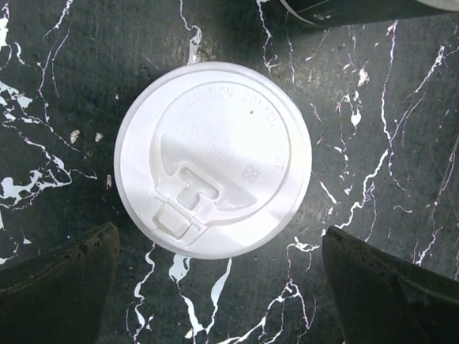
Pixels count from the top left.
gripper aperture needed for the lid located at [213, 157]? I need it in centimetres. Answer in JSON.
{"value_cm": 8.5}

